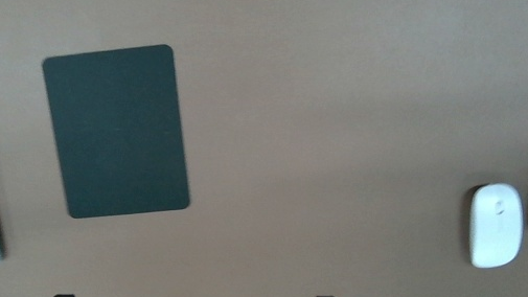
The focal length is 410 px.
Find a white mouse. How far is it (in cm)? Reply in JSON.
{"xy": [497, 218], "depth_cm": 50.6}
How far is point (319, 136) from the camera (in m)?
0.51
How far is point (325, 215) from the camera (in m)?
0.53
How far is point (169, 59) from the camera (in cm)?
49.4
